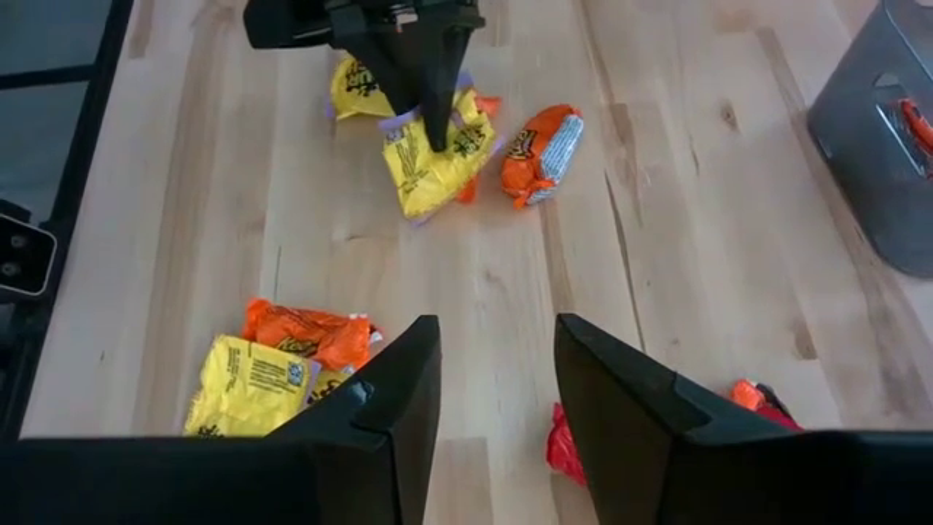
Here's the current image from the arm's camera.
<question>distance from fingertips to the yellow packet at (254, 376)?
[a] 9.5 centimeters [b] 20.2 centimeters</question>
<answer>b</answer>
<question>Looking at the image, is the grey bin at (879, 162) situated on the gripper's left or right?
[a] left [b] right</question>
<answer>b</answer>
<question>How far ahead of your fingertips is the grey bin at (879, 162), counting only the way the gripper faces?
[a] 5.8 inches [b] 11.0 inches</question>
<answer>a</answer>
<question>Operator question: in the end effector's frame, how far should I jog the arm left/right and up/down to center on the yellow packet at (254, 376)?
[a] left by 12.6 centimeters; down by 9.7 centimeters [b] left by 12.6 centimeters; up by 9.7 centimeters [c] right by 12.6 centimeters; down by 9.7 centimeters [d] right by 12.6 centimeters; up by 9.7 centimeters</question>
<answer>a</answer>
